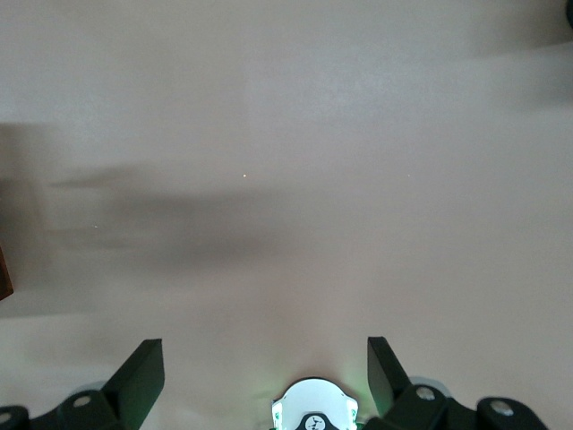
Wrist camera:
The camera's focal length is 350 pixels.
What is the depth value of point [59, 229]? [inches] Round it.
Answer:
approximately 27 in
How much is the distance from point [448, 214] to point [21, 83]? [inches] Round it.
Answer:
approximately 32 in
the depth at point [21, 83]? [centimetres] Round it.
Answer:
approximately 62 cm
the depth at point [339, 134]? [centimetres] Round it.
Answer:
approximately 62 cm
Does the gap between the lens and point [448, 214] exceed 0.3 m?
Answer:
yes
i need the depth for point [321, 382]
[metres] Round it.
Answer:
approximately 0.74 m
